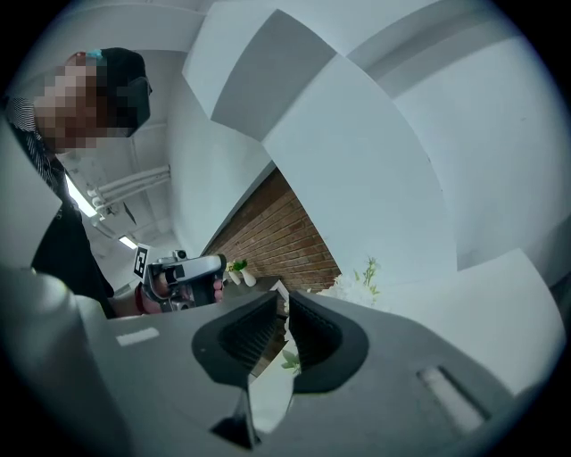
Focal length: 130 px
Prompt: Ranking the spot at pixel <242, 277> and the spot at pixel <197, 271> by distance from the camera, which comes out farther?
Response: spot at pixel <242, 277>

Prompt: Please verify whether the lens is less than 400 mm from the spot at pixel <312, 226>. Reply YES or NO.
Response: NO

Prompt: What is the Euclidean distance between the spot at pixel <370, 133> and the spot at pixel <242, 277> in millimetres? No need to be exact.
Response: 1873

Prompt: How much larger is the depth of the spot at pixel <210, 136> than that of the spot at pixel <384, 124> in millimetres? No need to be exact.
Response: 504

